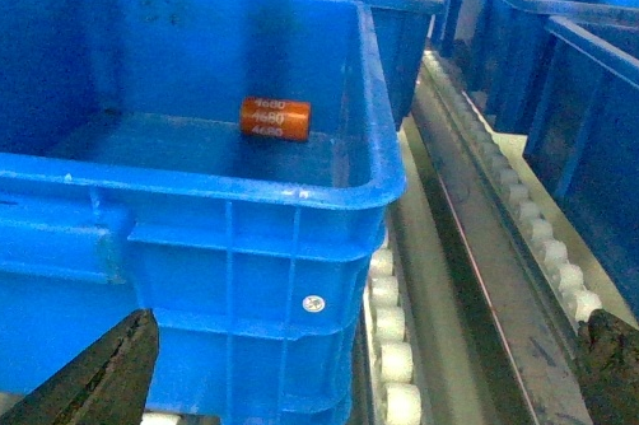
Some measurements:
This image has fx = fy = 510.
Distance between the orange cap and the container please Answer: 40 centimeters
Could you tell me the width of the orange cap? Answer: 4 centimeters
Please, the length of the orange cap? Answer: 8 centimeters
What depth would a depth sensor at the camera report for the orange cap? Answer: 57 centimeters
